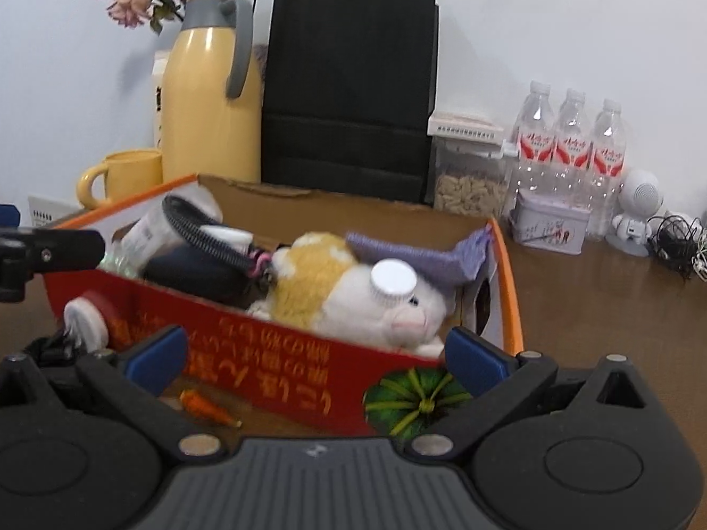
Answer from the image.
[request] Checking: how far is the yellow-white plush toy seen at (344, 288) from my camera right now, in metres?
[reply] 0.243
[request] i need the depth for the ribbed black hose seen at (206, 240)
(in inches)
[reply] 9.8
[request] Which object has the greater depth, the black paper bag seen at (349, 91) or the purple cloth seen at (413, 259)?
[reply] black paper bag
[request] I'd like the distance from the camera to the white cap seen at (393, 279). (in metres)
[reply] 0.234
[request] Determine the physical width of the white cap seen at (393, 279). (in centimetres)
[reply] 2.9
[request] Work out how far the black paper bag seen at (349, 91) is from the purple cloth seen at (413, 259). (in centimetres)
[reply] 35.6
